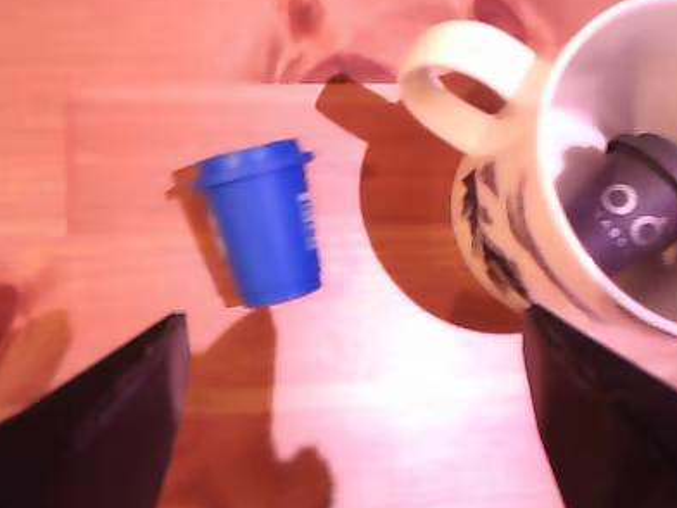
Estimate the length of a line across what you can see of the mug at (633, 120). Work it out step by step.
True size ≈ 7.6 cm
Opposite edges: (616, 3), (665, 331)
Apparent size = √((665 − 616)² + (331 − 3)²) = 332 px
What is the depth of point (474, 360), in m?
0.240
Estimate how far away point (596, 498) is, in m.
0.098
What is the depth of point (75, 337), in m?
0.224
